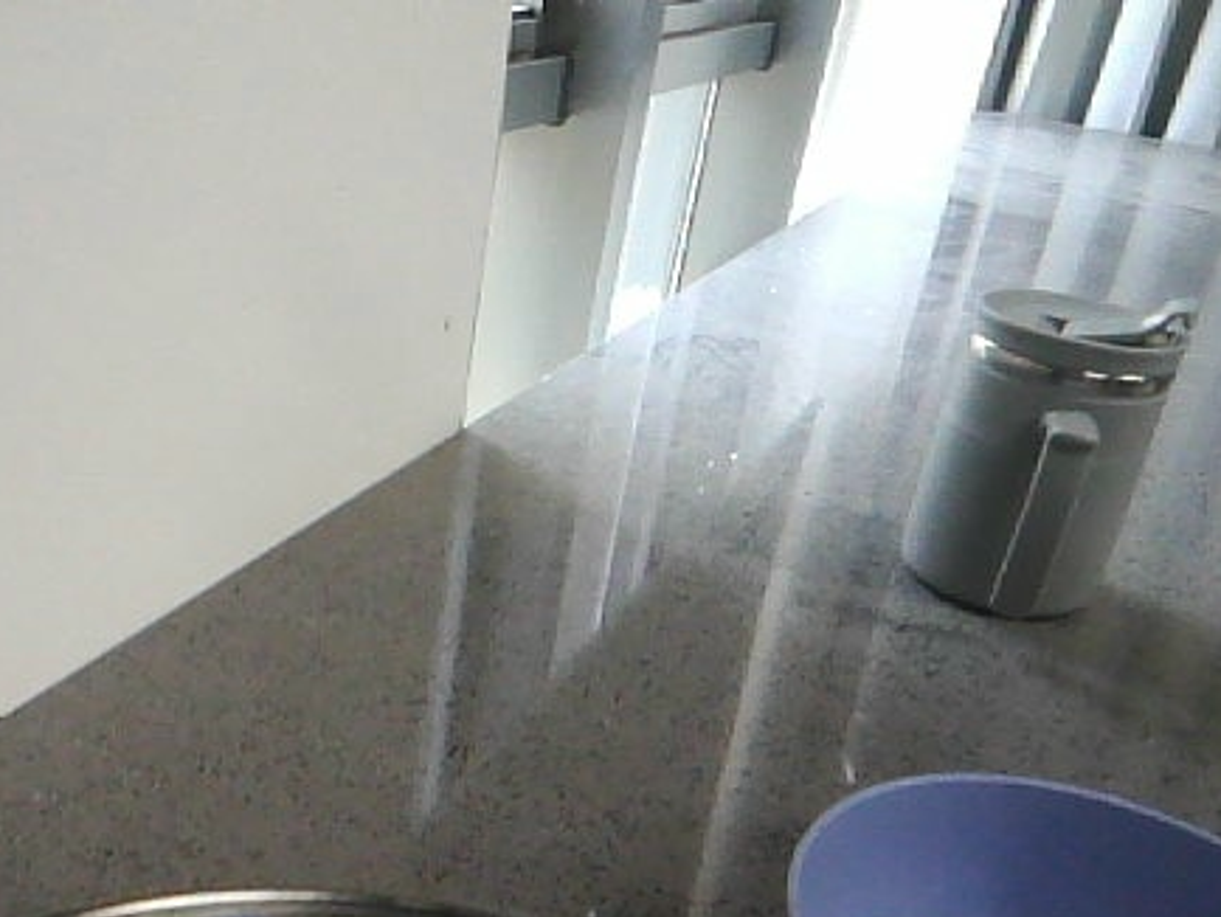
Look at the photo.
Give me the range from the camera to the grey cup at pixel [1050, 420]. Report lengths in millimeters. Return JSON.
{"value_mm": 560}

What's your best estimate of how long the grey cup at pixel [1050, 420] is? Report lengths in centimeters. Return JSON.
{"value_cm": 14.4}

